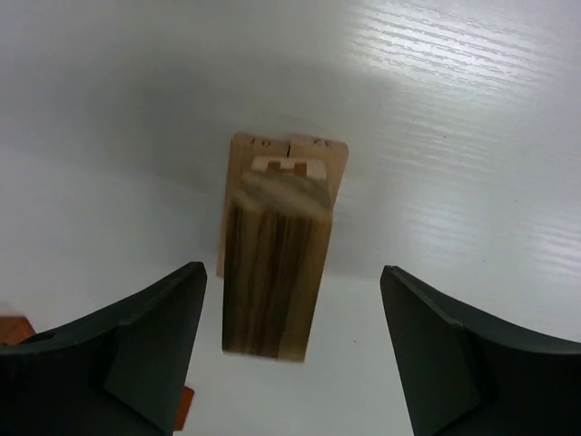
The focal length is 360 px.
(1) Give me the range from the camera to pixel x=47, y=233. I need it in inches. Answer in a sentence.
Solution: The range from the camera to pixel x=47, y=233 is 7.7 inches.
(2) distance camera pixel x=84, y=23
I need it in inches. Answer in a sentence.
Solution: Pixel x=84, y=23 sits 5.6 inches from the camera.
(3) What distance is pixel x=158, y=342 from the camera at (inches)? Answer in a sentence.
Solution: In camera coordinates, pixel x=158, y=342 has a depth of 3.9 inches.
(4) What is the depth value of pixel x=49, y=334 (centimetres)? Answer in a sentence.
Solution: Along the camera's viewing axis, pixel x=49, y=334 is 7.6 centimetres out.
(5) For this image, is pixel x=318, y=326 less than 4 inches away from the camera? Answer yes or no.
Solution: No
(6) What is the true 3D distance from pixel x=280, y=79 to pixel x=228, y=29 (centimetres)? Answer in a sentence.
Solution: Going straight from pixel x=280, y=79 to pixel x=228, y=29 covers 2.8 centimetres.
